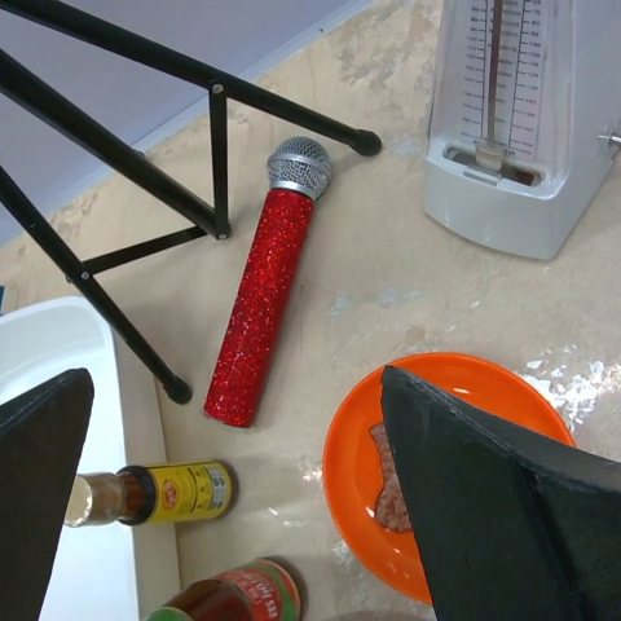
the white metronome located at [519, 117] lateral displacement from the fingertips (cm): right by 14.2
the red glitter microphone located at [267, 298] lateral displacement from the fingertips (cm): right by 2.3
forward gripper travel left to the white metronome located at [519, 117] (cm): 15.8
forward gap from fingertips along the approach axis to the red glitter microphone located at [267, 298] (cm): 17.5
